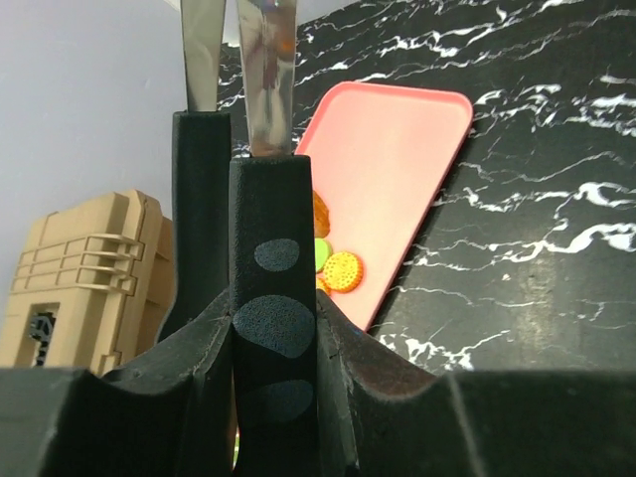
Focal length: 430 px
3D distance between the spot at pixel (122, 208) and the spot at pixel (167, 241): 7 cm
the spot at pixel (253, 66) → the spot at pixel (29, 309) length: 51 cm
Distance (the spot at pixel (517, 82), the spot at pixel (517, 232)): 16 cm
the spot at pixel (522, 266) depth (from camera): 40 cm
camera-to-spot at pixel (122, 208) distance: 46 cm
